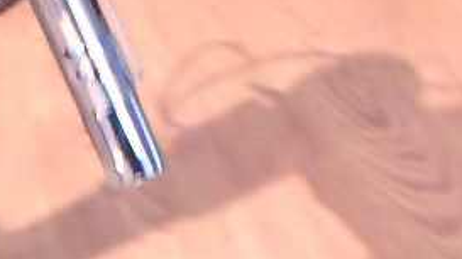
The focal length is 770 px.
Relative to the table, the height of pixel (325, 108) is 0.000 m.
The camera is 0.405 m above the table.
